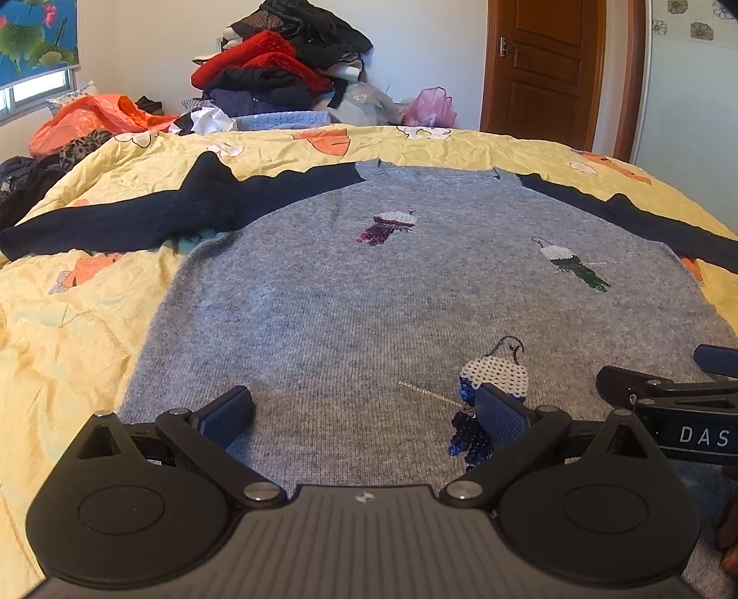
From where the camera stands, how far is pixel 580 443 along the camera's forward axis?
0.075m

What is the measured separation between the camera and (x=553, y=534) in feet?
0.133

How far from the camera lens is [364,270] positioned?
21.9cm

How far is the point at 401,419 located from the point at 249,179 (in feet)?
1.065

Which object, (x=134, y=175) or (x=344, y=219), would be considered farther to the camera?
(x=134, y=175)

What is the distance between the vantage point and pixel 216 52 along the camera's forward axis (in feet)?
5.599

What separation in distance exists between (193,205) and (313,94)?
1552 millimetres

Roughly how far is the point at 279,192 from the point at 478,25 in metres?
2.238

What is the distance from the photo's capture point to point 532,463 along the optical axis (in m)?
0.065

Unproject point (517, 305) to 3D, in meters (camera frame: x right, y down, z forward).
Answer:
(0.091, -0.001, 0.193)

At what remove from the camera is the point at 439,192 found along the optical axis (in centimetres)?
33.9

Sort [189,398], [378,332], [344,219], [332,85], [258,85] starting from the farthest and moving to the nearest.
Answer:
[332,85] → [258,85] → [344,219] → [378,332] → [189,398]

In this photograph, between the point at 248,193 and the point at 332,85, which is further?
the point at 332,85

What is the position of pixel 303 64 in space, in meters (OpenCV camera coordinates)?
(-0.298, -1.187, 1.375)

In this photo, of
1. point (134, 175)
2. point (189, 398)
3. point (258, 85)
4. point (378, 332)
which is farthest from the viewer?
point (258, 85)

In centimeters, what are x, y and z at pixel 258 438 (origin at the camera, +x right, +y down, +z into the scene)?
(-4.3, 5.3, 12.8)

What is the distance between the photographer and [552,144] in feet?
1.958

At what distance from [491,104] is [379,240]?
2.222 meters

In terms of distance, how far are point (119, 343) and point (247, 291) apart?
0.087 m

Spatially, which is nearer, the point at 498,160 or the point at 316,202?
the point at 316,202

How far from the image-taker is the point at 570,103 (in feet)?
5.827

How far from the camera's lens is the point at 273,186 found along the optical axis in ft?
1.124

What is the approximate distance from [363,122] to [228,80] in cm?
70.7
